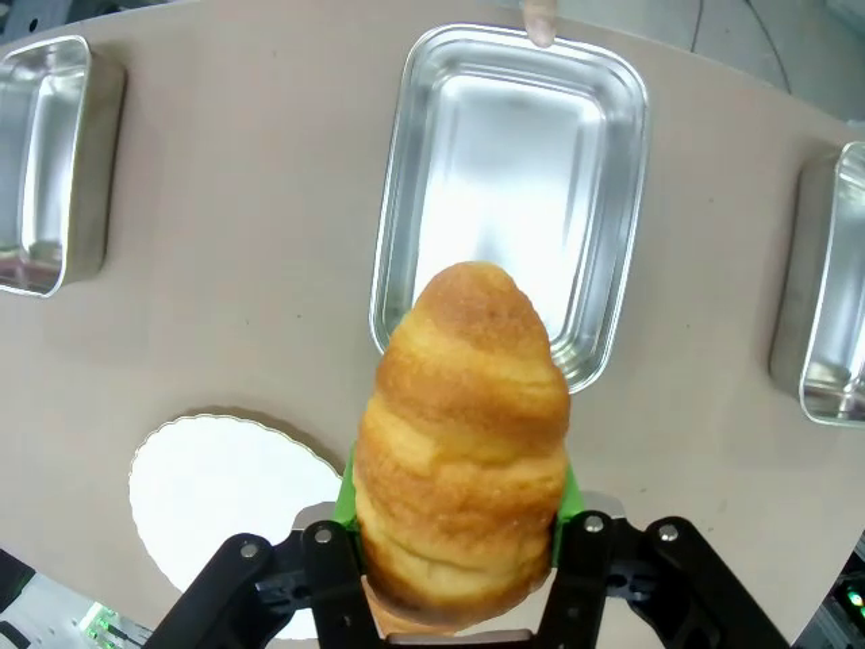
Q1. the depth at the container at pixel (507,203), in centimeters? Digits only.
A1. 28.2

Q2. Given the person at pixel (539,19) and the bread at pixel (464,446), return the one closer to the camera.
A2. bread

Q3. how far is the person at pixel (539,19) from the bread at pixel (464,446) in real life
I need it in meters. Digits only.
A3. 0.207

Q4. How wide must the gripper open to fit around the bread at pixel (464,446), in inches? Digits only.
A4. 1.8

